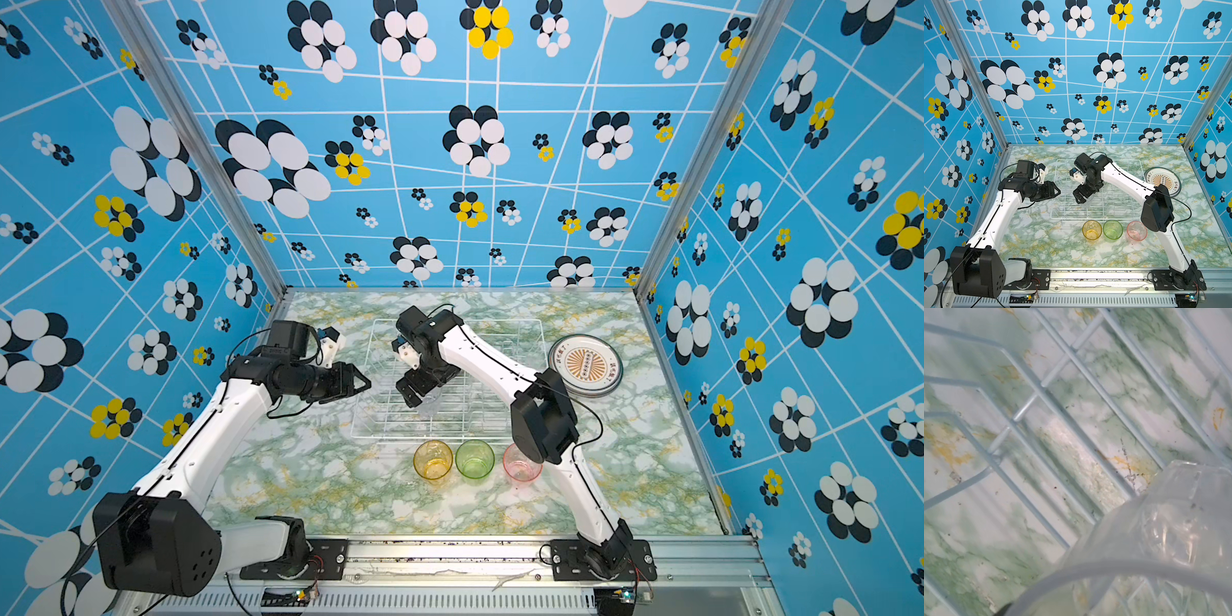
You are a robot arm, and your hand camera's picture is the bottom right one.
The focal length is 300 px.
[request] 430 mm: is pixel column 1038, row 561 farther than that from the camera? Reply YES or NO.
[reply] NO
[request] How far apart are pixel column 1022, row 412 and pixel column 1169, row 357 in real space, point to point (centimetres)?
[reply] About 9.8 cm, straight-line.
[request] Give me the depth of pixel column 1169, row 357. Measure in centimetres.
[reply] Estimated at 15.2 cm.
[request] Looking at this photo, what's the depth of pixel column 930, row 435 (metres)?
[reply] The camera is 0.240 m from pixel column 930, row 435.
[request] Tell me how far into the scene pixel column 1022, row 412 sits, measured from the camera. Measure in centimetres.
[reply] I'd say 20.3 cm.
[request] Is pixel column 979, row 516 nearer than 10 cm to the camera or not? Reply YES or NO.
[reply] NO
